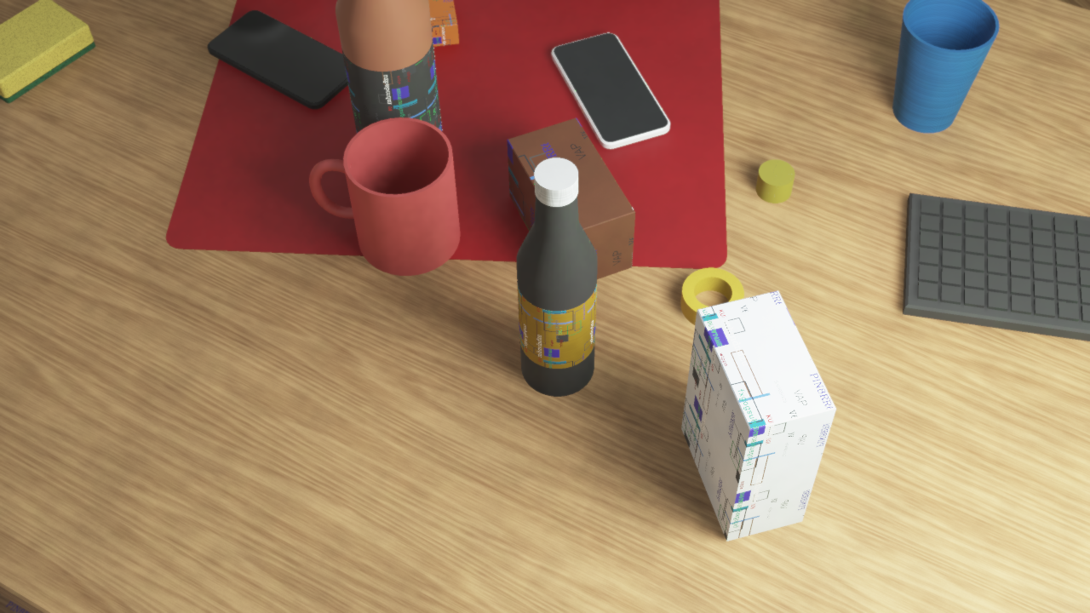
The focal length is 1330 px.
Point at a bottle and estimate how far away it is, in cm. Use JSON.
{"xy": [557, 287], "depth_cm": 95.9}
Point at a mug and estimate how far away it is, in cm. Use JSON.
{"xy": [398, 220], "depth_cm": 108.9}
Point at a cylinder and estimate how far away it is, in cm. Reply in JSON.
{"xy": [775, 181], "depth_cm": 117.8}
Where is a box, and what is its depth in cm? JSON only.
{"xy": [754, 415], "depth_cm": 87.3}
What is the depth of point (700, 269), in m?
1.125
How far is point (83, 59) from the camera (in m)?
1.319
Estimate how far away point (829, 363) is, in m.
1.088
